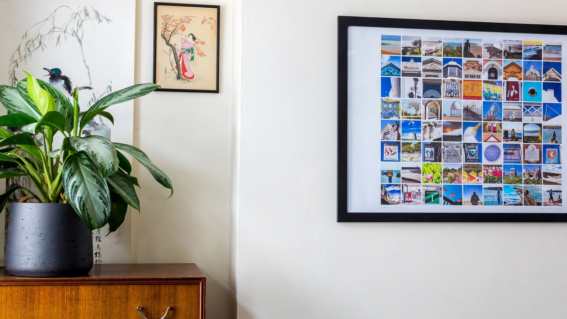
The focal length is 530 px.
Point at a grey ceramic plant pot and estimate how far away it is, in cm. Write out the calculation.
Location: (47, 241)
Endpoints: (7, 230), (92, 253)
Size in the image = √((92 - 7)² + (253 - 230)²) = 88 px
Real size ≈ 22.2 cm
Distance from the camera = focal length · real size / size in the image = 530 · 22.2 / 88 = 133.7 cm
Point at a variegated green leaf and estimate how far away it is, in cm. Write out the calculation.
Location: (117, 99)
Endpoints: (82, 116), (158, 85)
Size in the image = √((158 - 82)² + (116 - 85)²) = 82 px
Real size ≈ 21.7 cm
Distance from the camera = focal length · real size / size in the image = 530 · 21.7 / 82 = 140.3 cm
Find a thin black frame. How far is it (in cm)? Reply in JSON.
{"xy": [460, 216], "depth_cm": 156.6}
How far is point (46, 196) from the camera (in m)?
1.391
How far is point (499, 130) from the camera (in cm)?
159.7
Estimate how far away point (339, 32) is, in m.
1.541
